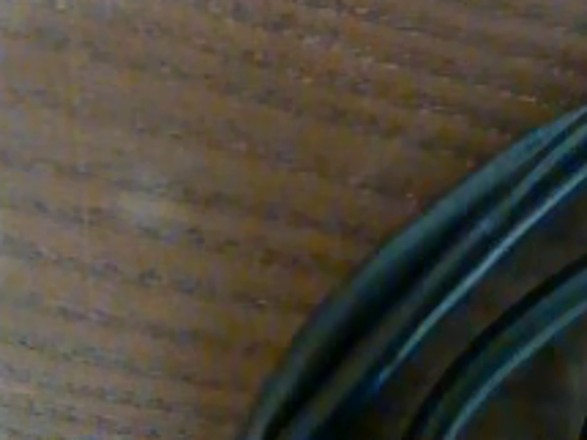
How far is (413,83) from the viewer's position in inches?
3.31

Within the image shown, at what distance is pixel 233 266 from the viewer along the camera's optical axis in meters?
0.088

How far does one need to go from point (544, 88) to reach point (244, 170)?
30 millimetres

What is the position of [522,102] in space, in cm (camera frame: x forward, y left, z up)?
(8.4, -2.2, 1.1)

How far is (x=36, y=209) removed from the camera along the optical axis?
8.7 cm

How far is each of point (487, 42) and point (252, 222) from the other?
0.028 meters

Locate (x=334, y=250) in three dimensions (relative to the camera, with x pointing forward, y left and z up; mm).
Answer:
(88, -4, -3)

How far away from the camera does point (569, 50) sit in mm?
83

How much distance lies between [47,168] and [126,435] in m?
0.028

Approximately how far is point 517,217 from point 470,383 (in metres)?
0.018

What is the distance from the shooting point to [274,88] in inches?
3.32

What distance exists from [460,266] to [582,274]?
0.043ft

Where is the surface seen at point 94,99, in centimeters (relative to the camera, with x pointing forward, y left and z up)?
(8.5, 1.8, 1.1)

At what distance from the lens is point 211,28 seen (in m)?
0.083

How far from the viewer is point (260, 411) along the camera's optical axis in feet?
0.291

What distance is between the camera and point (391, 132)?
0.085 meters

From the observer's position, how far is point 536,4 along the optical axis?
0.269 ft
